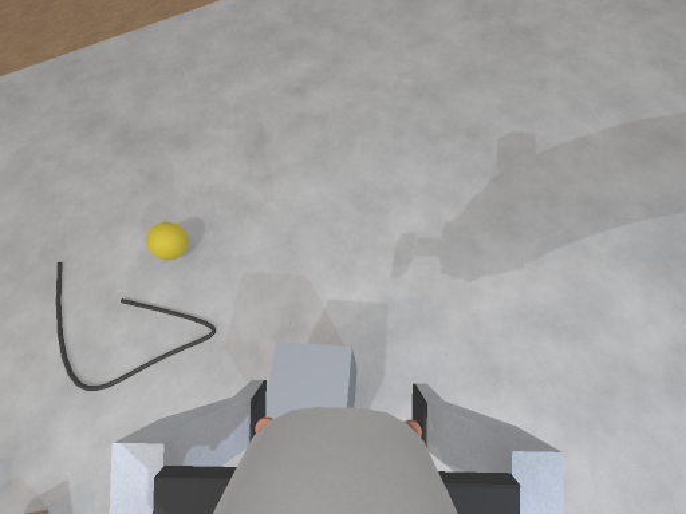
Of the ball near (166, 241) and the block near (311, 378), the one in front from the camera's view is the block.
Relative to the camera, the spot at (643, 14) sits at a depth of 521 mm.
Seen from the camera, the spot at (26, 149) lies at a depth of 499 mm.
